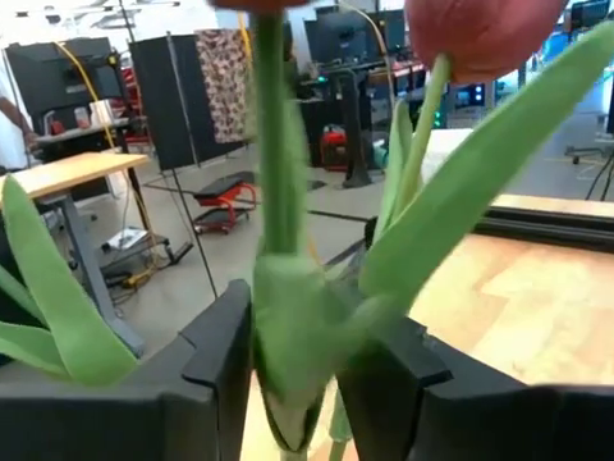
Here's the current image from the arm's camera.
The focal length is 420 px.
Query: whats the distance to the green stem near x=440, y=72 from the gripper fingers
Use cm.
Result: Close to 7.8 centimeters.
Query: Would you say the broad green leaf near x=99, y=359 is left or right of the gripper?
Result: The answer is left.
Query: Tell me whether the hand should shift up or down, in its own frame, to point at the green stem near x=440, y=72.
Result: Go up.
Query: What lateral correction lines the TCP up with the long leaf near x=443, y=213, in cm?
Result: Estimate: 3.1 centimeters right.
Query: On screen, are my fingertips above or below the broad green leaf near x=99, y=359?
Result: In the picture, the fingertips are above the broad green leaf near x=99, y=359.
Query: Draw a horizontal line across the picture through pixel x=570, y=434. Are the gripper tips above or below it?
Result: The gripper tips appear above pixel x=570, y=434 in the picture.
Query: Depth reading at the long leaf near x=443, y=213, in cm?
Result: Approximately 8.8 centimeters.
